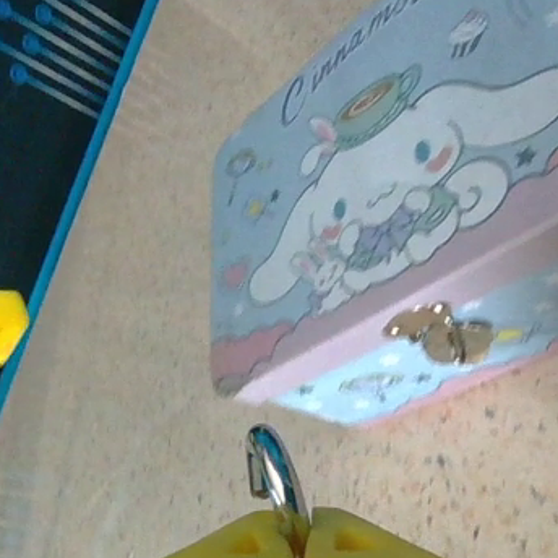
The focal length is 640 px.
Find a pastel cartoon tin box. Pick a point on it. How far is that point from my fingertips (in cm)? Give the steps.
Where the fingertips would meet: at (300, 545), depth: about 9.3 cm
Pastel cartoon tin box: at (489, 180), depth: about 17.0 cm
Ahead = object depth - fingertip depth = 17.0 - 9.3 = 7.7 cm
Right of the fingertips: about 5.2 cm
Down from the fingertips: about -6.9 cm
Straight-line distance = sqrt(ahead^2 + right^2 + down^2) = sqrt(7.7^2 + 5.2^2 + (-6.9)^2) = 11.6 cm
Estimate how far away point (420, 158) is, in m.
0.19
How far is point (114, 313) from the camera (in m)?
0.51
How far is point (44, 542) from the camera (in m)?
0.47
